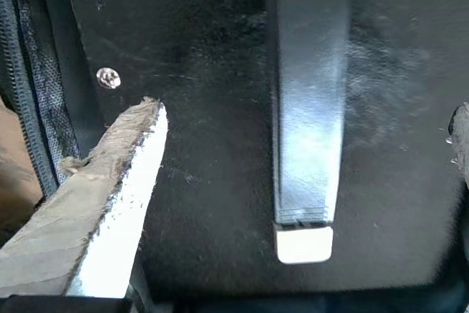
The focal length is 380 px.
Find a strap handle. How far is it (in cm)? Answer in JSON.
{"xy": [306, 103], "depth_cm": 13.7}
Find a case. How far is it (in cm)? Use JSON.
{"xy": [205, 14], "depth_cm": 13.8}
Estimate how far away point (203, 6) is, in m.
0.137
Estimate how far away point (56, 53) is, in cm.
15.0
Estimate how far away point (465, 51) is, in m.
0.152
